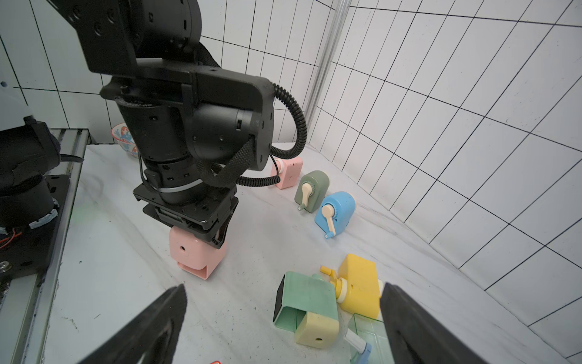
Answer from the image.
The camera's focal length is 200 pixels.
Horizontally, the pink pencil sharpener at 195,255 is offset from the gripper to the left.
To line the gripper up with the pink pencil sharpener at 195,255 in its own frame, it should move 0.112 meters left and 0.105 meters down.
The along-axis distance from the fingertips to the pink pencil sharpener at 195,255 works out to 0.129 meters.
